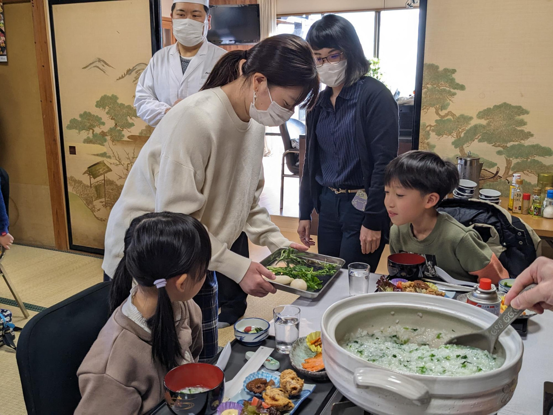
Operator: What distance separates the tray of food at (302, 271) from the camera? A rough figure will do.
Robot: 2.5 m from the camera.
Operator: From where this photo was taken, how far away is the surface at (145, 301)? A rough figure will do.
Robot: Roughly 2.1 m.
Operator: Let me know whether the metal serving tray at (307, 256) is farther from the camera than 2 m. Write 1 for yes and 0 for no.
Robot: 1
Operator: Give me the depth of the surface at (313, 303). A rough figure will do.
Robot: 2.4 m, roughly.
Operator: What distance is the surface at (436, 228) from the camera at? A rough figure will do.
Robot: 2.8 m from the camera.
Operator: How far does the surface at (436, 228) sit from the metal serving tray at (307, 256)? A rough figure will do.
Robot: approx 0.5 m
